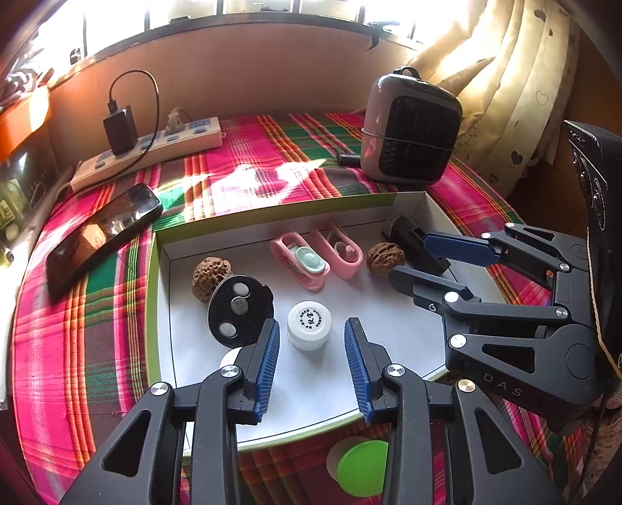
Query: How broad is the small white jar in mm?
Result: 26 millimeters.
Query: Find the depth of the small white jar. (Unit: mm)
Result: 136 millimeters.
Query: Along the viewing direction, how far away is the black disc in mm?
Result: 129 millimeters.
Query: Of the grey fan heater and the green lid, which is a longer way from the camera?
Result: The grey fan heater.
